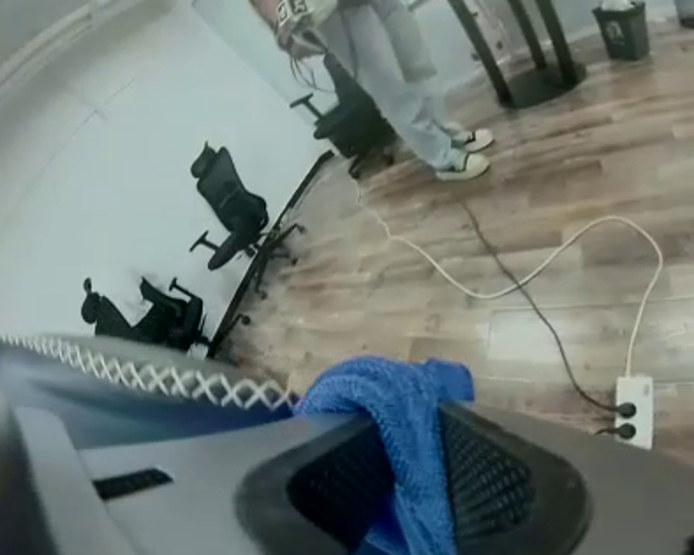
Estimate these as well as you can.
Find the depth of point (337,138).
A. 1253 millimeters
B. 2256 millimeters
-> B
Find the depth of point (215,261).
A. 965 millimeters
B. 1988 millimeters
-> B
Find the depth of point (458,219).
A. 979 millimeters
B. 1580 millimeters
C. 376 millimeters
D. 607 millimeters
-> A
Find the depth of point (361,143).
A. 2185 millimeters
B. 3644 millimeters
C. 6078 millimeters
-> A
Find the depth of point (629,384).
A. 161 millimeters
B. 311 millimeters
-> B
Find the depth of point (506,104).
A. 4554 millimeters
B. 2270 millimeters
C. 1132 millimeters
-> C
